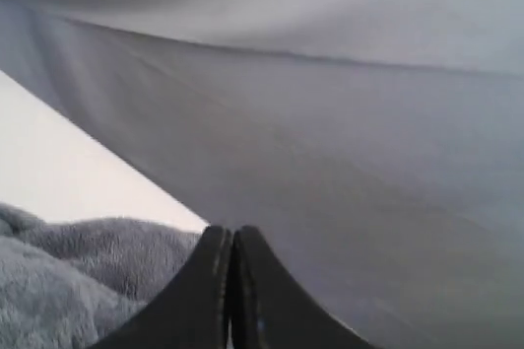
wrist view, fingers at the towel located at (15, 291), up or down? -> Down
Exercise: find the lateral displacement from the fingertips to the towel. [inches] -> 4.1 inches left
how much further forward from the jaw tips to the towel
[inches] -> 3.9 inches
